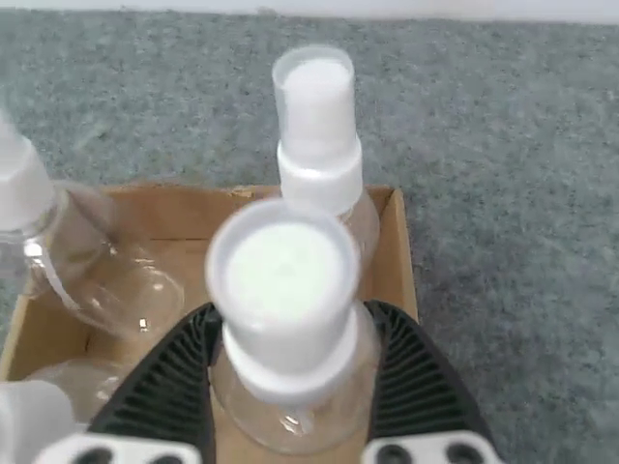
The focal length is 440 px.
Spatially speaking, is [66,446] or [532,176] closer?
[66,446]

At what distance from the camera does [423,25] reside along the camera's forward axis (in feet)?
1.188

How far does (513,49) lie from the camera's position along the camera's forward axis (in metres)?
0.340

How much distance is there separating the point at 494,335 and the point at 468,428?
0.177 metres

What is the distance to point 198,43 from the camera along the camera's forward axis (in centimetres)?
36.5

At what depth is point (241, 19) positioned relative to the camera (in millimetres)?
374

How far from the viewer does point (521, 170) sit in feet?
0.953

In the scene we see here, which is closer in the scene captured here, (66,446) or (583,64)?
(66,446)

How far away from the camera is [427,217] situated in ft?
0.907

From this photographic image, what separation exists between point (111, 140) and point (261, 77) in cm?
12.3

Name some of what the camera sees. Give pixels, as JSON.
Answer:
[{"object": "clear round-bodied bottle", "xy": [291, 407]}]

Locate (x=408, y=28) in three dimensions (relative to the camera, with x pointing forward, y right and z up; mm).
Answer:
(361, 84, 165)

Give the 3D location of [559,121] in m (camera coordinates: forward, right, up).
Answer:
(0.311, 0.179, 0.077)

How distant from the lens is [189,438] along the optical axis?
82 mm

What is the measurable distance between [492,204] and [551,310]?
0.072 m

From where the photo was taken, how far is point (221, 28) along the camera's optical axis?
371mm

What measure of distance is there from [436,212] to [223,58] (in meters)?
0.213

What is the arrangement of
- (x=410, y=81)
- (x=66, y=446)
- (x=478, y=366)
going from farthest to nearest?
(x=410, y=81)
(x=478, y=366)
(x=66, y=446)
